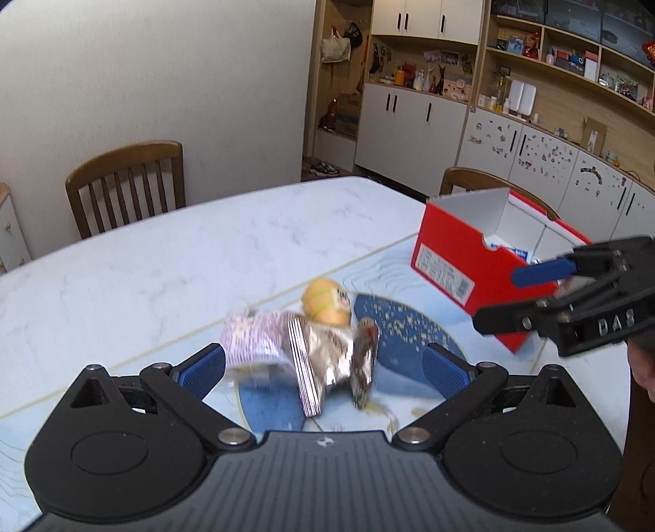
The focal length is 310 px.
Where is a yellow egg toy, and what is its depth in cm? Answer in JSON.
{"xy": [326, 303], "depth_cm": 30.5}
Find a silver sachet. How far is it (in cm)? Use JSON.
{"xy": [328, 355], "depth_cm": 25.5}
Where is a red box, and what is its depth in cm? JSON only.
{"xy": [462, 226], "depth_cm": 35.1}
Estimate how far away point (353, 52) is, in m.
2.500
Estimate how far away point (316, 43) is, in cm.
242.2
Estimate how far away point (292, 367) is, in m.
0.256
